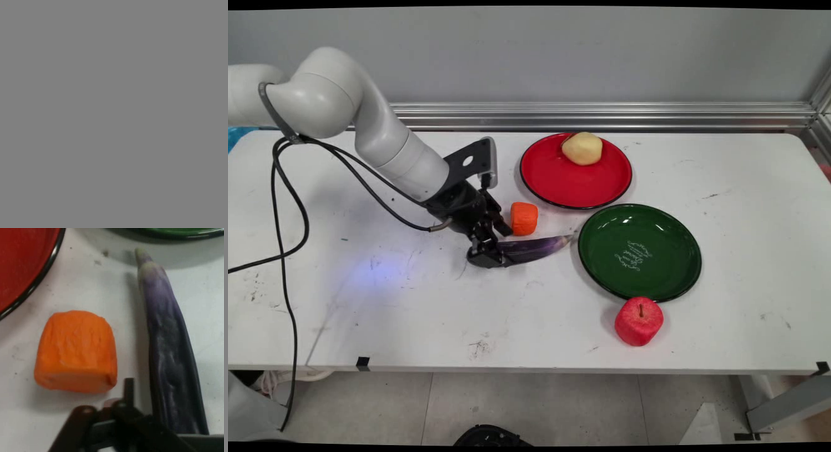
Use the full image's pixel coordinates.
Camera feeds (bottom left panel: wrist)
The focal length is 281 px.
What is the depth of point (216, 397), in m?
0.226
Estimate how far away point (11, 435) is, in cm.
22.3
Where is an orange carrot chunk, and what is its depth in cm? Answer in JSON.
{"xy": [75, 352], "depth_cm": 19.1}
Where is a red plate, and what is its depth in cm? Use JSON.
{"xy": [12, 269], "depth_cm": 26.2}
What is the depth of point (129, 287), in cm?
25.6
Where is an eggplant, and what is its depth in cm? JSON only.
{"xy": [167, 340], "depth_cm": 21.1}
